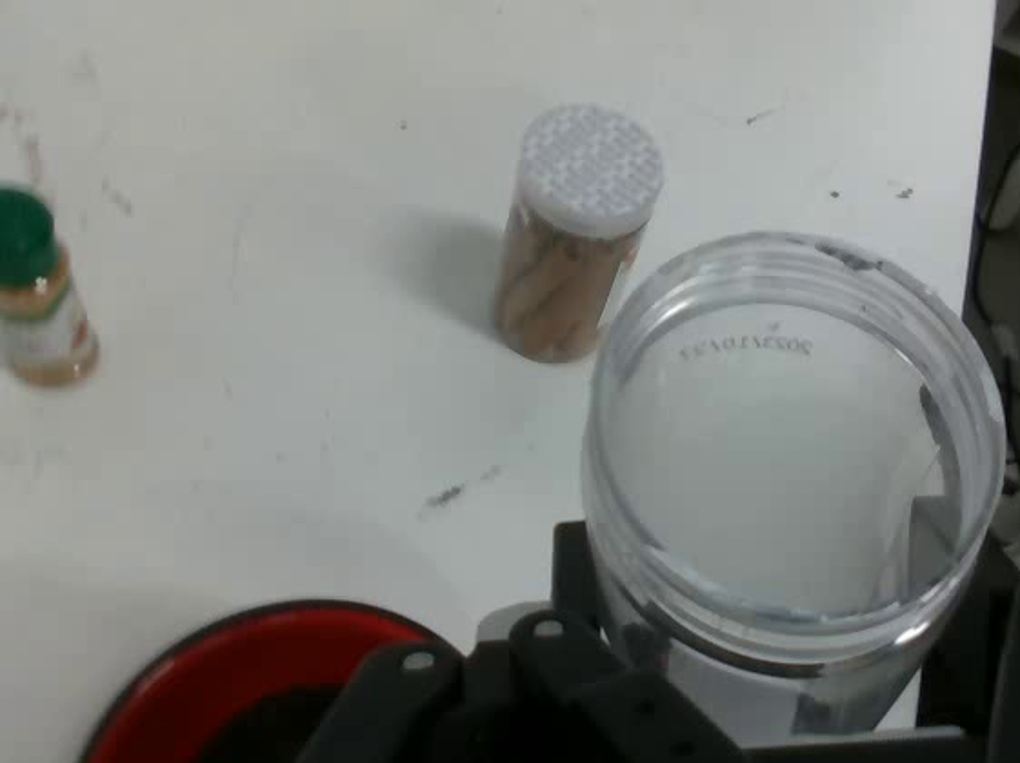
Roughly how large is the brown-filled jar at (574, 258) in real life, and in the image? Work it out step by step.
True size ≈ 12.9 cm
Edges: (556, 360), (602, 109)
Apparent size = √((602 − 556)² + (360 − 109)²) = 255 px
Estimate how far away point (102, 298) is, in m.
0.535
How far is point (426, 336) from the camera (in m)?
0.560
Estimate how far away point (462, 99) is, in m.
0.646
